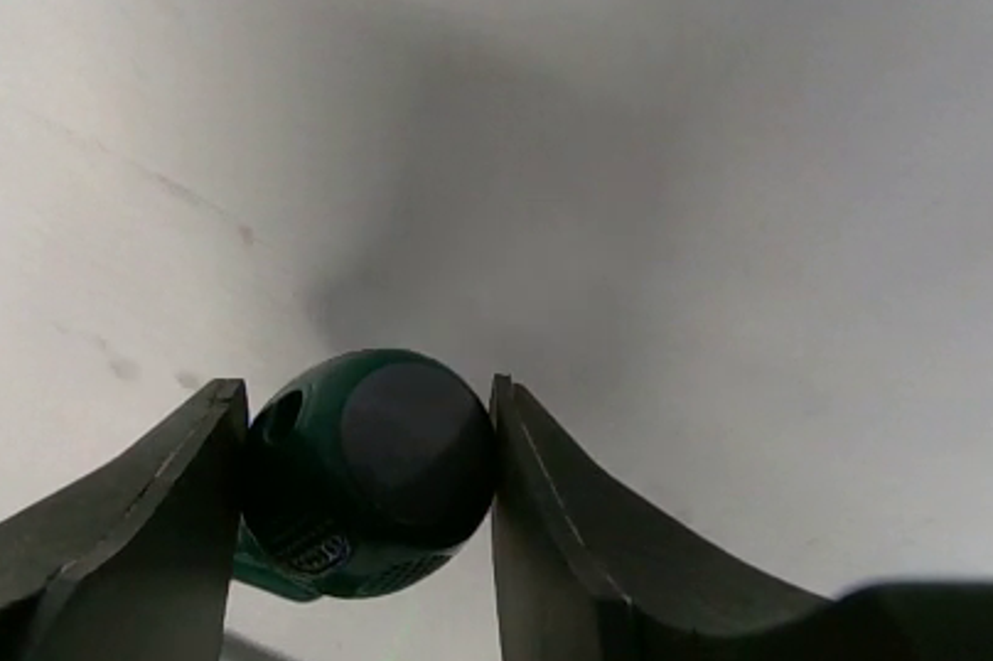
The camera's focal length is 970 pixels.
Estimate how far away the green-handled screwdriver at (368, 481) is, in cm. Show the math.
True size ~ 3.5 cm
Edges: (359, 599), (380, 349)
Size in the image = sqrt((380 - 359)**2 + (599 - 349)**2) = 251 px
Depth = focal length * true size / size in the image = 970 * 3.5 / 251 = 13.5 cm
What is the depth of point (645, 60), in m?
0.129
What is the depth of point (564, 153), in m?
0.142
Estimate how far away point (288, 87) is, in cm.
14.4
